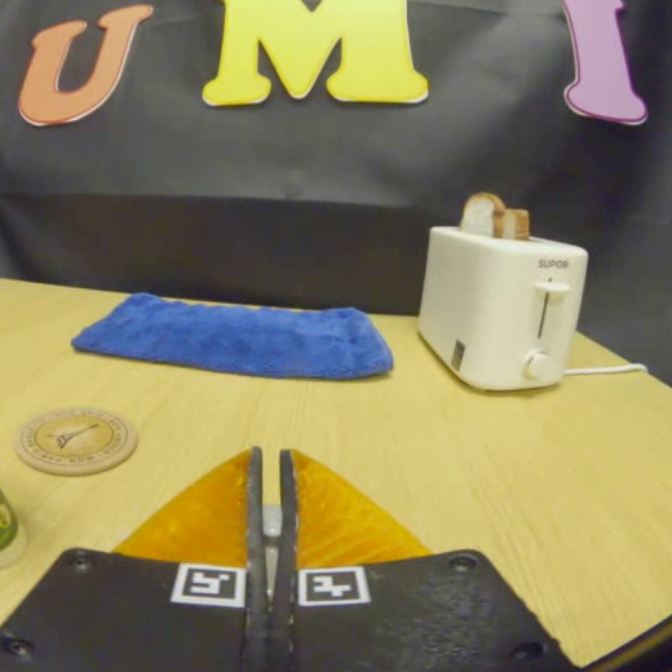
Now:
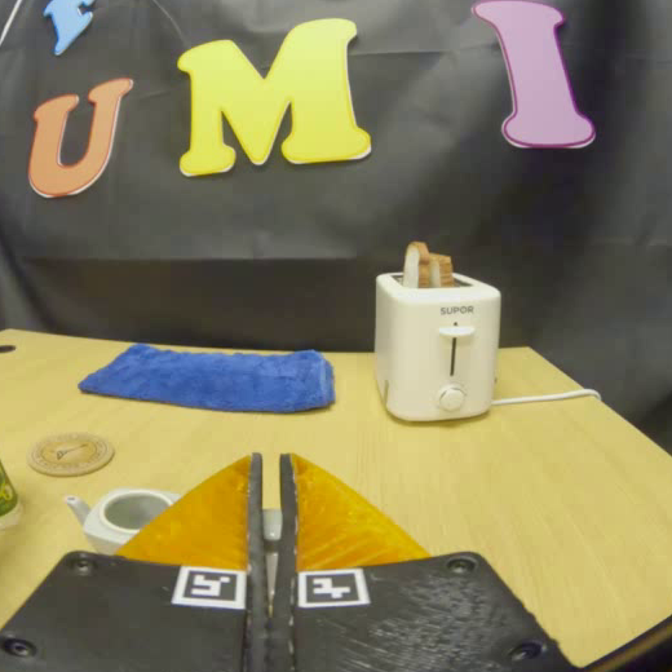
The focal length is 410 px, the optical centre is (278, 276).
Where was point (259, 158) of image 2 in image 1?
[299, 91]
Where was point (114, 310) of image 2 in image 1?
[107, 256]
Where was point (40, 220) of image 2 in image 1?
[27, 150]
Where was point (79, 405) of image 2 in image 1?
[75, 367]
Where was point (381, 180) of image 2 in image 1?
[436, 128]
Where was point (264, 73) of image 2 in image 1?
[312, 6]
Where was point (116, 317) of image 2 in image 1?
[109, 264]
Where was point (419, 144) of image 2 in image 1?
[479, 96]
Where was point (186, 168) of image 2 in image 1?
[211, 97]
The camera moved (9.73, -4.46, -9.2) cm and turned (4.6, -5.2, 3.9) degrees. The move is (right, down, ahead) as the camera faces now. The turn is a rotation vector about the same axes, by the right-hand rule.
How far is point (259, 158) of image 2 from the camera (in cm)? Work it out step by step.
Match in image 1: (299, 91)
Lens distortion: too large to triangulate
Estimated depth: about 68.0 cm
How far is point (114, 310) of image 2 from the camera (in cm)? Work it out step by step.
Match in image 1: (107, 256)
Lens distortion: too large to triangulate
Estimated depth: about 79.1 cm
